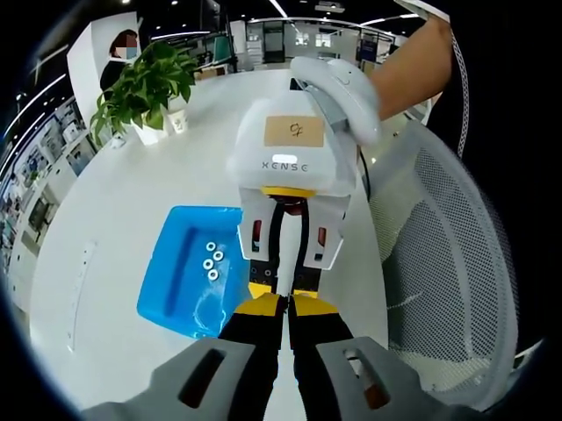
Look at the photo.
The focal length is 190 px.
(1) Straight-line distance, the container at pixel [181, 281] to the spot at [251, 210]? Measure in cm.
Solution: 17.4 centimetres
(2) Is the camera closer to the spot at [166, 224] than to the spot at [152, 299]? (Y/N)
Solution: N
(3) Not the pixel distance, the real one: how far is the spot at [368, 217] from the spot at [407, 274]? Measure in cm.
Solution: 11.8 centimetres
